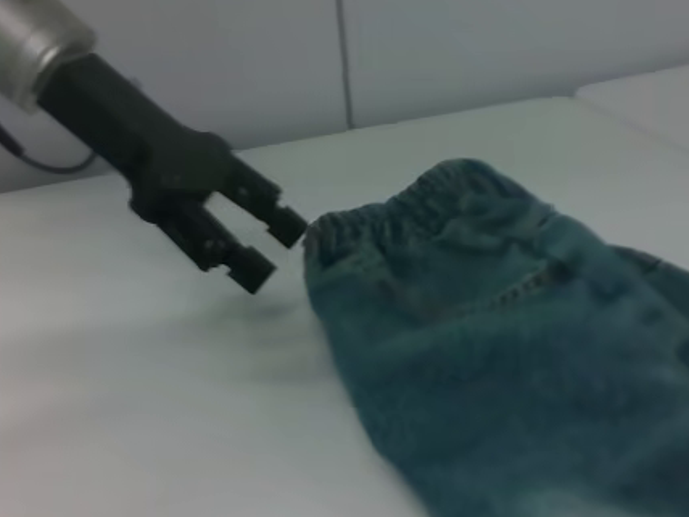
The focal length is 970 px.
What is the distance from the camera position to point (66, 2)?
2.349ft

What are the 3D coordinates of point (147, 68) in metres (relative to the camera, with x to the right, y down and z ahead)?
(-0.151, -0.146, 0.752)

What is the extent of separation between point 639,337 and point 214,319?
0.225m

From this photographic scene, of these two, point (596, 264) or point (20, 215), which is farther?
point (20, 215)

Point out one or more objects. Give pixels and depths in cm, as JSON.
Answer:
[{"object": "waist", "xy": [430, 211], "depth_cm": 55.0}]

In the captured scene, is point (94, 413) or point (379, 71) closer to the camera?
point (94, 413)

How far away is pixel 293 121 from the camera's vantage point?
2.628 ft

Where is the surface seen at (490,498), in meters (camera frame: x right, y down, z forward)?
(0.055, 0.091, 0.370)

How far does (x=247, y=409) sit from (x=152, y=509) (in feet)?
0.238

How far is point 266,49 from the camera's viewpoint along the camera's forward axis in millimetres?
768

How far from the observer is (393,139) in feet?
2.569

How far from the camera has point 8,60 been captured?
45.2 centimetres

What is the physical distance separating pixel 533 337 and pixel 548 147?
12.57 inches

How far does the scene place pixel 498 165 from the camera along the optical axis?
70.7cm

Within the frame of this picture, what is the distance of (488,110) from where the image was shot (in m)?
0.830

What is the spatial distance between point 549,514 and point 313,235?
0.756 ft

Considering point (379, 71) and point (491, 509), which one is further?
point (379, 71)

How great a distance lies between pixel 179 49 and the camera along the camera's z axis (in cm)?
75.1
